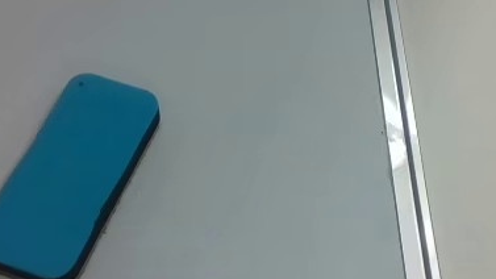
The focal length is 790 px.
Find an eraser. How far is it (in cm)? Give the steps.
Location: (67, 179)
Edge pixels: (22, 156), (114, 204)
Size in pixels = √((114 - 22)² + (204 - 156)²) = 104 px
Actual size ≈ 5.1 cm
Distance from the camera = focal length · actual size / size in pixels = 790 · 5.1 / 104 = 38.7 cm
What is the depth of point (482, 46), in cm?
47.6
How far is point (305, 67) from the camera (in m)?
0.454
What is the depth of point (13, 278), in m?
0.359
